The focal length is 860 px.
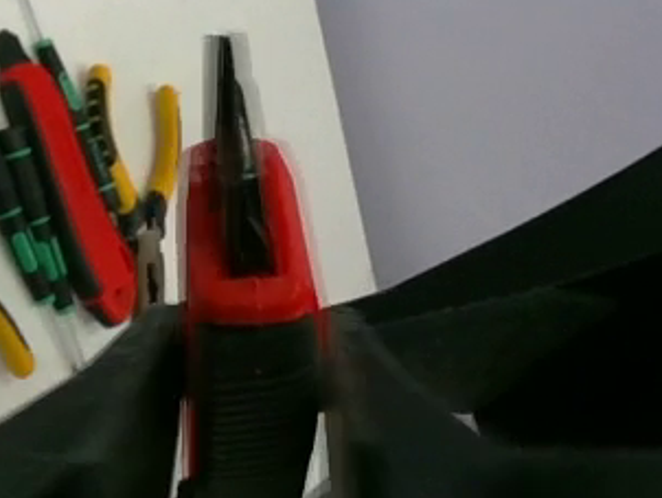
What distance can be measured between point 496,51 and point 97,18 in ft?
1.232

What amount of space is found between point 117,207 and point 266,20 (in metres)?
0.269

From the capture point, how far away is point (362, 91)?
0.795 meters

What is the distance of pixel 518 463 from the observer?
3.6 centimetres

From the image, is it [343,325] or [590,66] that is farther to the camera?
[590,66]

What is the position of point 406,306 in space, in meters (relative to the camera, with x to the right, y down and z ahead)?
(0.013, 0.010, 0.153)

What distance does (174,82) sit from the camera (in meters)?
0.549

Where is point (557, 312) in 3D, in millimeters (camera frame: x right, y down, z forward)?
(41, 11, 157)

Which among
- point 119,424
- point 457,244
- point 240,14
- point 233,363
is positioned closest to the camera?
point 119,424

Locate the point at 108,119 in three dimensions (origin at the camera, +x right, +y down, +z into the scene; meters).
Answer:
(-0.123, -0.072, 0.467)

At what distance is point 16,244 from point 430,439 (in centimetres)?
35.4

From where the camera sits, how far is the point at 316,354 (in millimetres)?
124

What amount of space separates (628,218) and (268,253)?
0.067 meters

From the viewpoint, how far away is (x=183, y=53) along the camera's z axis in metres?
0.561

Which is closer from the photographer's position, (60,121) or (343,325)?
(343,325)

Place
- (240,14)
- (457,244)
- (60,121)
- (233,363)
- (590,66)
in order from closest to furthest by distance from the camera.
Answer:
(233,363) → (60,121) → (240,14) → (590,66) → (457,244)

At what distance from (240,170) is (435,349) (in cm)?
5.6

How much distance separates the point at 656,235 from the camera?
14.7cm

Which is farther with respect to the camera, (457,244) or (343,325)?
(457,244)

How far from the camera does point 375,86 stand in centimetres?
79.0

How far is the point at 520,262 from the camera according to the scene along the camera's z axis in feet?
0.505

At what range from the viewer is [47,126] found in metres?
0.419
